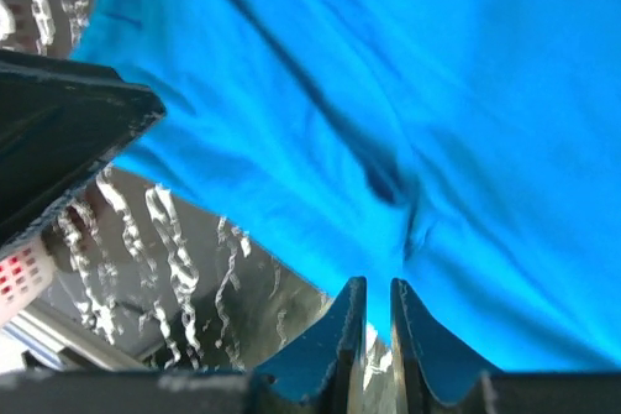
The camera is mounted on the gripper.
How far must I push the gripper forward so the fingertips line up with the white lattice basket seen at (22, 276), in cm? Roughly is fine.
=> ~15 cm.
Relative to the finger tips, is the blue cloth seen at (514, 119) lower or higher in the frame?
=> Higher.
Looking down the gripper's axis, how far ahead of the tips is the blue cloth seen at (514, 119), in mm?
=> ~54 mm.
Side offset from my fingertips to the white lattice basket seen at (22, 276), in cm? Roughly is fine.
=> Left: 31 cm.
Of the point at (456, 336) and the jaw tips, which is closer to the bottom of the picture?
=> The point at (456, 336).
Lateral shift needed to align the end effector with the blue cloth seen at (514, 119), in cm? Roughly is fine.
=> Right: 5 cm.
